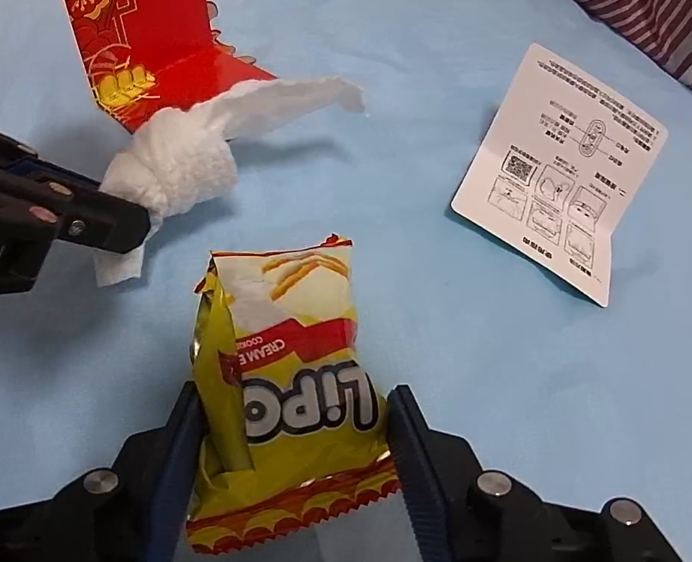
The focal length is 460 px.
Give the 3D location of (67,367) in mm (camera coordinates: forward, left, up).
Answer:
(144, 101, -32)

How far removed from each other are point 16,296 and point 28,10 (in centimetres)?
33.3

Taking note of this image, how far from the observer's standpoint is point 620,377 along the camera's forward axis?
6.78 inches

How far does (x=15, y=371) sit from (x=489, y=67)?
32.7cm

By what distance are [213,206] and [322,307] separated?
0.097 meters

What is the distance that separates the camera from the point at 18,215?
7.6cm

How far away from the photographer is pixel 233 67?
0.814 ft

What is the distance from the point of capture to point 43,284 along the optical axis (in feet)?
0.527

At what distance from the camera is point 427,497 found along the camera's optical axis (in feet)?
0.264

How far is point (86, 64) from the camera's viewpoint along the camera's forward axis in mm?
203

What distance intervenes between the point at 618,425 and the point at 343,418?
127 millimetres

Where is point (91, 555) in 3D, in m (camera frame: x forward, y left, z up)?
(0.052, 0.037, -0.042)

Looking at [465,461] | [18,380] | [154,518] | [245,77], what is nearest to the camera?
[154,518]

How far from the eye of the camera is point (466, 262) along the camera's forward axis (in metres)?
0.193

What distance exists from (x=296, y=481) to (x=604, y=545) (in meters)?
0.071

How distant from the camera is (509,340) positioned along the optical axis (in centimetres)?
17.5

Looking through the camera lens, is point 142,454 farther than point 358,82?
No

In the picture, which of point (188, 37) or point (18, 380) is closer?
point (18, 380)

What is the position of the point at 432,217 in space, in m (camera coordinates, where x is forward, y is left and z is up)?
(0.204, -0.039, 0.028)

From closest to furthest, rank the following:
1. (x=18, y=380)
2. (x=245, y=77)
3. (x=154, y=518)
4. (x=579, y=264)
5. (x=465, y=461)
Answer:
(x=154, y=518)
(x=465, y=461)
(x=18, y=380)
(x=579, y=264)
(x=245, y=77)

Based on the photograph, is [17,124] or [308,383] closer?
[308,383]

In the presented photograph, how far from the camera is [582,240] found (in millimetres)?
212

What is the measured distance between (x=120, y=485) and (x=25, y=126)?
238mm
